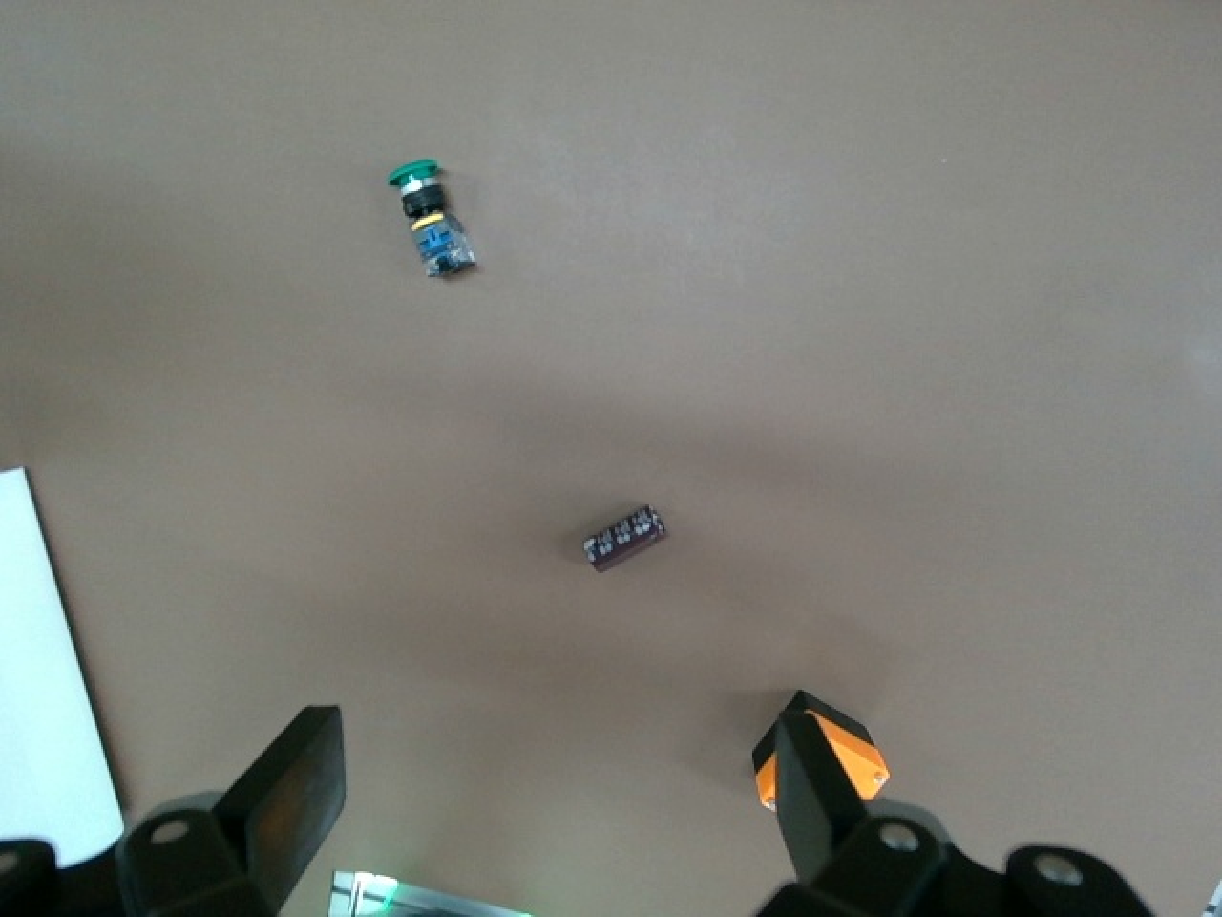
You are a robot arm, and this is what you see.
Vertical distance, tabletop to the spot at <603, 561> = 2.3 centimeters
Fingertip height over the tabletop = 43.2 centimeters
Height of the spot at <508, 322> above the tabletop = 0.0 centimeters
